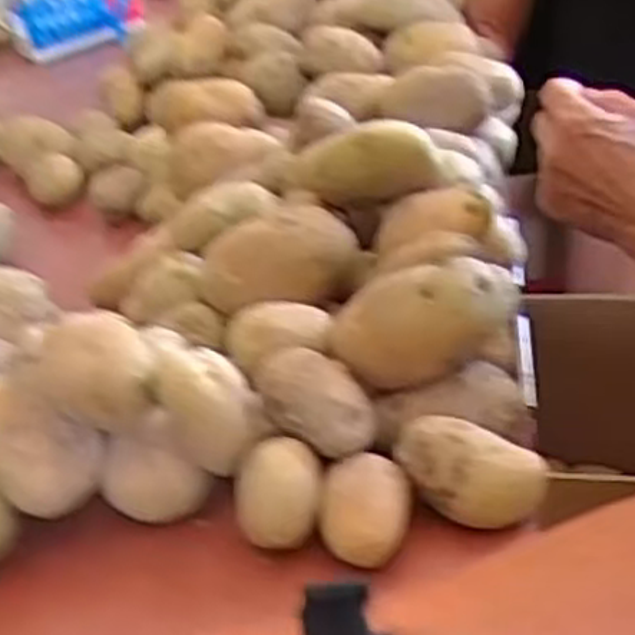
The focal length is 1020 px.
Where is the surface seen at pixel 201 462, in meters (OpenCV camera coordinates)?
(-0.064, 0.082, 0.580)

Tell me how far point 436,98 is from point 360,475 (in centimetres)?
39.9

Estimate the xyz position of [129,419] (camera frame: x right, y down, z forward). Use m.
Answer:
(-0.102, 0.057, 0.578)

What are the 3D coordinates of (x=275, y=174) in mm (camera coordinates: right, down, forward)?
(-29, -105, 793)

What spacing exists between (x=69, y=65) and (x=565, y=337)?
28.67 inches

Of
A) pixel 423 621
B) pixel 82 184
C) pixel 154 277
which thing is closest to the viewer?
pixel 423 621

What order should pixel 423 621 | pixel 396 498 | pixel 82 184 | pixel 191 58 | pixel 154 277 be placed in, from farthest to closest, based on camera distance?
pixel 191 58 → pixel 82 184 → pixel 154 277 → pixel 396 498 → pixel 423 621

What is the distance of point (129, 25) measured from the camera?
1.42m

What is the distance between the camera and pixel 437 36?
932 mm

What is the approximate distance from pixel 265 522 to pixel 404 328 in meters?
0.13

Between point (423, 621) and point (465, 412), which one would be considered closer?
point (423, 621)

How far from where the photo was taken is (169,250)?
76.2cm

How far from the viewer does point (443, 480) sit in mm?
541

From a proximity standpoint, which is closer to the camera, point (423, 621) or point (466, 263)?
point (423, 621)

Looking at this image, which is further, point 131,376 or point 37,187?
point 37,187

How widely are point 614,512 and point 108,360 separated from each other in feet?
1.07

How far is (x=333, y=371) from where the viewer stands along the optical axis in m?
0.57

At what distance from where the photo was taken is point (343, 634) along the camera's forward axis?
0.31 metres

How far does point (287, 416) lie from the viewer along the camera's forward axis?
572 mm

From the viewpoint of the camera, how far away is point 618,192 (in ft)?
2.06

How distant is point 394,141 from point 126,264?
0.745 feet

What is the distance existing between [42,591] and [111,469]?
0.08 meters

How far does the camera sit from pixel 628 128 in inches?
25.05
